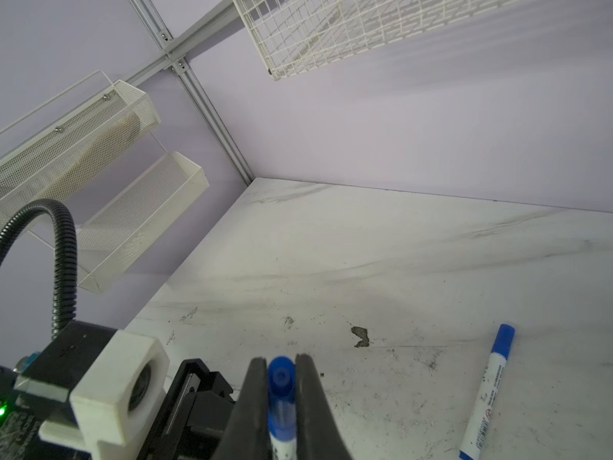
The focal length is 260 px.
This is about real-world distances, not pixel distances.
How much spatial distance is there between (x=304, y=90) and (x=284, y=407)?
0.51 m

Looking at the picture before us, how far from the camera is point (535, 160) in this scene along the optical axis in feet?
1.19

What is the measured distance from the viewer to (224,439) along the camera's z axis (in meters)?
0.06

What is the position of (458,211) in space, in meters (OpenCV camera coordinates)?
(0.240, -0.029, 0.444)

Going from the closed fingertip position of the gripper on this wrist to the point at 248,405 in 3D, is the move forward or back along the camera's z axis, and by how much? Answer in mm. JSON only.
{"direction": "back", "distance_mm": 26}

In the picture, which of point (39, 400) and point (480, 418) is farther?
point (480, 418)

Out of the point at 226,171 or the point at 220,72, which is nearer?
the point at 220,72

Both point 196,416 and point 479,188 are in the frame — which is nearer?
point 196,416

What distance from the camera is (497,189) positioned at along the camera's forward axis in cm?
42.0

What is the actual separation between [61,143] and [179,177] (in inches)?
9.45

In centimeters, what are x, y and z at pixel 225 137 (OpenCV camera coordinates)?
(-24.7, -26.1, 74.7)

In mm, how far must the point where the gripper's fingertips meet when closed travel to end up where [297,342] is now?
333

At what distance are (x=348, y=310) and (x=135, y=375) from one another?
0.34 meters

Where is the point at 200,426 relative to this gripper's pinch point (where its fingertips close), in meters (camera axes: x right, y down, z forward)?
(-0.050, 0.058, 0.050)

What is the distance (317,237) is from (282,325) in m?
0.18

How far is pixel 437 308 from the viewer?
1.192ft

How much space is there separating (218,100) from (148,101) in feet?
0.74

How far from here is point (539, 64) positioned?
11.67 inches

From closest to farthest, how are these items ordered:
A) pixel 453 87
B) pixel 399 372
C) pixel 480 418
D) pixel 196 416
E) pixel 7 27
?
pixel 196 416, pixel 480 418, pixel 399 372, pixel 453 87, pixel 7 27

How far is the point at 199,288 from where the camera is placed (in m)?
0.59

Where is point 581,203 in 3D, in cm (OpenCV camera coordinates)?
(35.0, -3.3, 37.2)

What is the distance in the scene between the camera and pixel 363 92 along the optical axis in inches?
16.76

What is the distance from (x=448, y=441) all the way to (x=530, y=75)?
0.37m

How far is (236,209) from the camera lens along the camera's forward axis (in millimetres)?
746

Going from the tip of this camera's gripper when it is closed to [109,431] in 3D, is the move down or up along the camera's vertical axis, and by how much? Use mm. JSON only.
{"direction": "down", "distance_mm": 27}

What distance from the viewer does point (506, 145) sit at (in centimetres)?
37.0

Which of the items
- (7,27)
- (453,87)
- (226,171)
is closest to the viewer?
(453,87)
